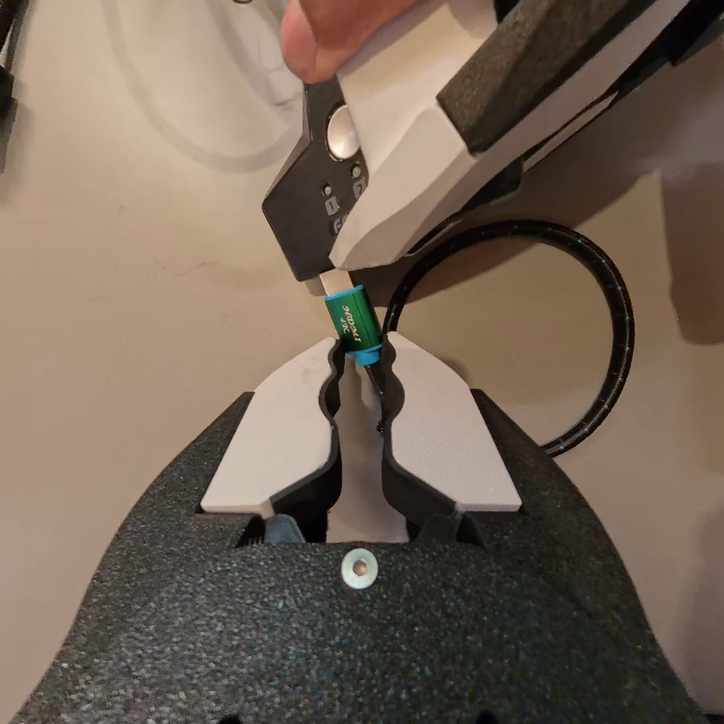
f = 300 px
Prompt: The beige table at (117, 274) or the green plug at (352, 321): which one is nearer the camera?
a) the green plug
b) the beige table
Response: a

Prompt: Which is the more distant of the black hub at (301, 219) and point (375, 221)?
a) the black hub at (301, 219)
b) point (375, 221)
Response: a

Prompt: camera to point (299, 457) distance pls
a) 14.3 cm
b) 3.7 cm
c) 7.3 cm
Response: c

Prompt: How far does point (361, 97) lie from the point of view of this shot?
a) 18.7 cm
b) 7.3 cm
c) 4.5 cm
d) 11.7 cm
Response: b

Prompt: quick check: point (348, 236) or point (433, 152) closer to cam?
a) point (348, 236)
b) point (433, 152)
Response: b

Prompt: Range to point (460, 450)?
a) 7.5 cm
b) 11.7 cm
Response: a

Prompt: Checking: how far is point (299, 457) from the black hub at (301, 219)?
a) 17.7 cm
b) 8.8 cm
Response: b

